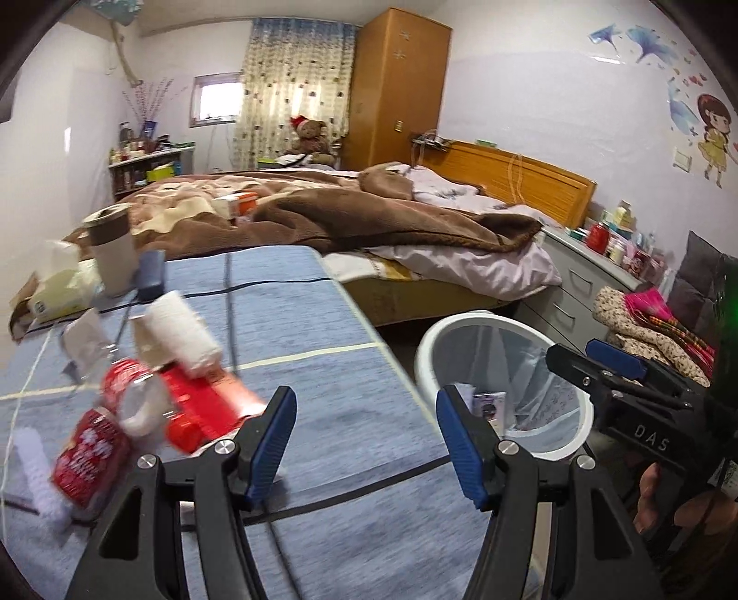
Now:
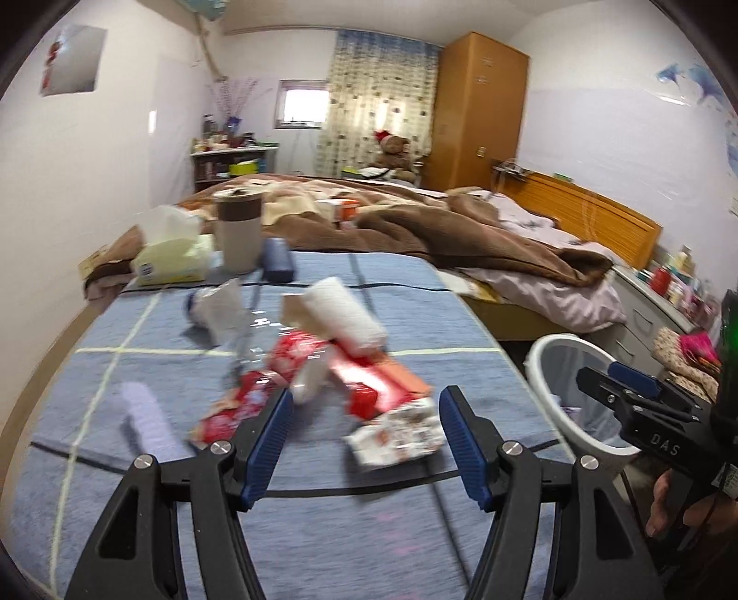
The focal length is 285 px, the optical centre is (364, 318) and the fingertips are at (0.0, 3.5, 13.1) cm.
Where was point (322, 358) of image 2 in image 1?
[155, 386]
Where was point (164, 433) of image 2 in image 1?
[42, 473]
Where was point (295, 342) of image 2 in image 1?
[118, 375]
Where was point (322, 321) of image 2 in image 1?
[161, 343]
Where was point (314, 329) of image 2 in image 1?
[157, 352]
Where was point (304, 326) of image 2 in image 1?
[152, 349]
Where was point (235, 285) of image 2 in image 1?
[94, 314]
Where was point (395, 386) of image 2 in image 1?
[227, 409]
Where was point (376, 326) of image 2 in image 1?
[210, 341]
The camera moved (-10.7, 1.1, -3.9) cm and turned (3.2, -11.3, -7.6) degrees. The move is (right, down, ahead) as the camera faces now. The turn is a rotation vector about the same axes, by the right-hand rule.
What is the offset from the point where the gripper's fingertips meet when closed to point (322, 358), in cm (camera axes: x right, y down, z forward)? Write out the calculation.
In image 1: (155, 386)
Lens distortion: too large to triangulate
Estimated depth ≈ 23.4 cm
Right of the camera = (x − centre x) × depth ÷ focal length = (322 − 364) × 23.4 ÷ 285 = -3.4 cm
Down from the camera = (y − centre y) × depth ÷ focal length = (358 − 318) × 23.4 ÷ 285 = 3.3 cm
From the fingertips = (right, down, depth) − fingertips = (-3.4, 3.3, 23.4) − (0.0, 3.5, 13.1) = (-3.4, -0.2, 10.3) cm
Between the fingers? no
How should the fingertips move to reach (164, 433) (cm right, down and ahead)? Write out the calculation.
In image 1: (42, 473)
Lens distortion: too large to triangulate
Estimated depth ≈ 16.3 cm
Right of the camera ≈ -15.1 cm
Down from the camera ≈ 8.6 cm
From the fingertips = (right, down, depth) − fingertips = (-15.1, 8.6, 16.3) − (0.0, 3.5, 13.1) = (-15.1, 5.1, 3.2) cm
Between the fingers? no
